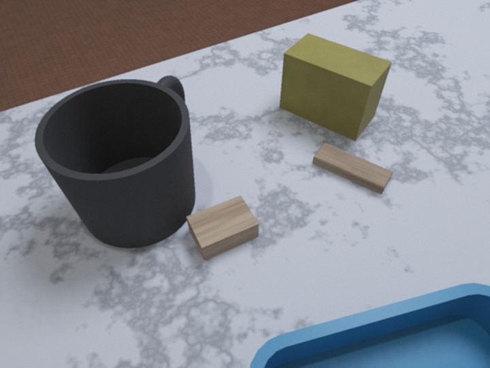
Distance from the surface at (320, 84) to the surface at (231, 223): 13.5cm
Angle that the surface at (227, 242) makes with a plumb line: 0°
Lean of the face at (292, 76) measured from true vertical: 0°
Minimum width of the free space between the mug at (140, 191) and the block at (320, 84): 8.3cm
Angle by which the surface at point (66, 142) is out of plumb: 3°
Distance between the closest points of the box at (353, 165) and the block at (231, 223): 7.0cm
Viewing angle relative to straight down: 40°
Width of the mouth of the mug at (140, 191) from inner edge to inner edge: 7.8cm
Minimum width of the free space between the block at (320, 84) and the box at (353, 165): 2.3cm
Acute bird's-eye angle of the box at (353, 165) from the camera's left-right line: 33°
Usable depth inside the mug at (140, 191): 6.5cm
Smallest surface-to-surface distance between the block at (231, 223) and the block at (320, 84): 11.0cm
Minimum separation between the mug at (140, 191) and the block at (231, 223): 0.5cm
